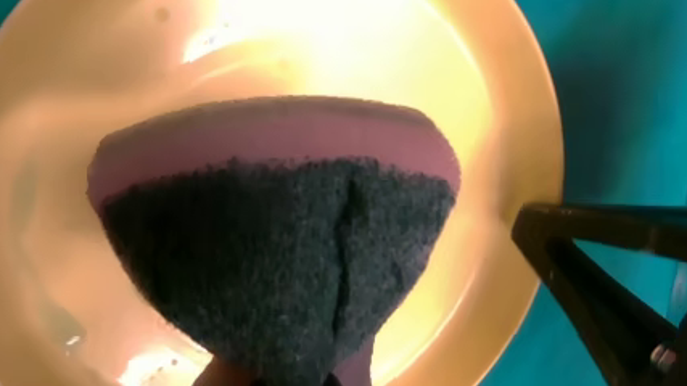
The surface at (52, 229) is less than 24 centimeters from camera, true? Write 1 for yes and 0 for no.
1
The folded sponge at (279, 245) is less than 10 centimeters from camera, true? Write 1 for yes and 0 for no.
1
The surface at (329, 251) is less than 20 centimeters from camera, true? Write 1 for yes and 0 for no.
1
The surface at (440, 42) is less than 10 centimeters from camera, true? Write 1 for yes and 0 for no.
0
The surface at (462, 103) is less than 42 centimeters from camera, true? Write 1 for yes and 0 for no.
1
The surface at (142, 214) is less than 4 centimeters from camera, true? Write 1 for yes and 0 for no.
0
